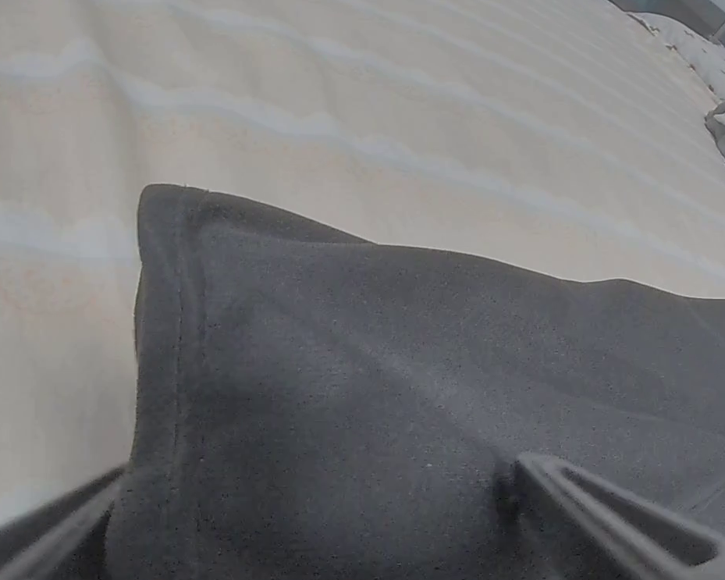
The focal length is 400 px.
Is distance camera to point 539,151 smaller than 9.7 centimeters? no
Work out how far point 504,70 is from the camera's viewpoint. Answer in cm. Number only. 27.8
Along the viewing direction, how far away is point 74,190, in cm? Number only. 10.5
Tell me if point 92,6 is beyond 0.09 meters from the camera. yes
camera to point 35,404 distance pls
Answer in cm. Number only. 7.7
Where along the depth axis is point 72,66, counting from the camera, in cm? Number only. 12.3
